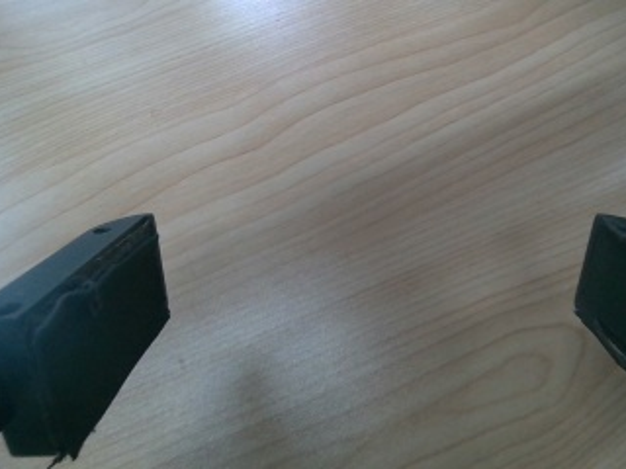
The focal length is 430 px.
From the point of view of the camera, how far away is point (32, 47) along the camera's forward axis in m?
0.217

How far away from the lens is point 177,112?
181 mm

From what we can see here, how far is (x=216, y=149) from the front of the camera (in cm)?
16.8

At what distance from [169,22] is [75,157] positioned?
3.42 inches

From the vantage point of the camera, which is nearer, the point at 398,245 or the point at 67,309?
the point at 67,309

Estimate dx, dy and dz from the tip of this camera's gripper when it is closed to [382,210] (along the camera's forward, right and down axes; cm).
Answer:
(3.3, 0.6, -1.0)

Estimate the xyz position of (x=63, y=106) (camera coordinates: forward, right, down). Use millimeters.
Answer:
(192, -108, -56)

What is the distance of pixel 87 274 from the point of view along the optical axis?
71 millimetres

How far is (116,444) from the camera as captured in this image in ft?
0.390

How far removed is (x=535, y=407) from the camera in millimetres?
108

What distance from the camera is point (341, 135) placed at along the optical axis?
0.534ft

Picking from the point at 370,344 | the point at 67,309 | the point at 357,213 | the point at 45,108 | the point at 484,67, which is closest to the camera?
the point at 67,309

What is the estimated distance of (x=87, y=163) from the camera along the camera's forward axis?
173mm

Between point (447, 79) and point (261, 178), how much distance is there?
87 mm

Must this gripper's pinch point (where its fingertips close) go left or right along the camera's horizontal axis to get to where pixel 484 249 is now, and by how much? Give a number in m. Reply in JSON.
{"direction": "right", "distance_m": 0.036}

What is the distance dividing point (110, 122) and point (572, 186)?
7.13 inches

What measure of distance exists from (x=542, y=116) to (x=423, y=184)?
0.057 meters

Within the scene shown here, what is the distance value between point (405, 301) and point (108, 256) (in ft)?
0.272

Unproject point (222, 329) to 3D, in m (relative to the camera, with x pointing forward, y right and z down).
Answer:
(0.131, -0.027, 0.029)

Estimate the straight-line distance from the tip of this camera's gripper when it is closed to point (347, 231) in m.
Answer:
0.032

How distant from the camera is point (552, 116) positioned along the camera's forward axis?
0.154 metres

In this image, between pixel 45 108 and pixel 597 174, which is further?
pixel 45 108

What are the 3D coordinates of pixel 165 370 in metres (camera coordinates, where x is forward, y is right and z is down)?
(0.127, -0.043, 0.040)

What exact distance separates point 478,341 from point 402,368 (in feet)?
0.077

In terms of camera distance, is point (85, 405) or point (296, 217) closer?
point (85, 405)

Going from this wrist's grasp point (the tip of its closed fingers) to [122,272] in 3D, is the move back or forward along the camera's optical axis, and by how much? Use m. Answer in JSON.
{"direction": "back", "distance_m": 0.032}

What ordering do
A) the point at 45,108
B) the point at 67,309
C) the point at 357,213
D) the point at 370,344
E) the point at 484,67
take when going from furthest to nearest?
the point at 45,108 > the point at 484,67 > the point at 357,213 > the point at 370,344 > the point at 67,309
